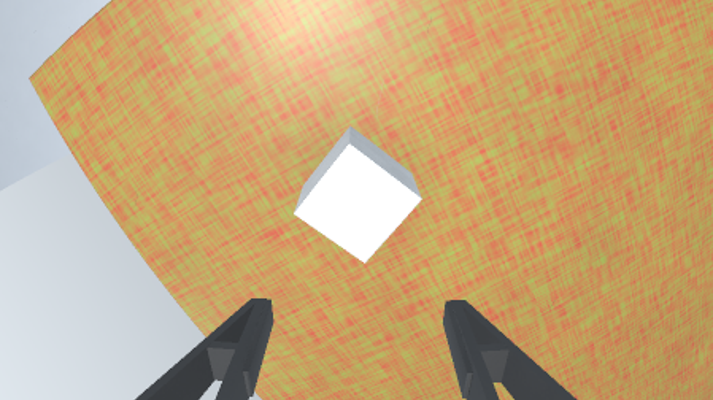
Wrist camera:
distance from the spot at 243,299 to the block located at 358,196 is roughly 125 millimeters
distance from the spot at 315,388 to the spot at 373,97 is roughly 215 millimeters
The spot at 340,392 lies at a distance from the spot at 335,321 of about 69 millimeters.
The block located at 358,196 and the spot at 340,392 differ in depth, and the closer of them is the block located at 358,196.
The spot at 481,291 is at a depth of 284 millimeters.
The spot at 315,388 is at a depth of 314 millimeters.
Taking depth into account, the spot at 342,121 and the spot at 481,291 are 144 millimeters apart.
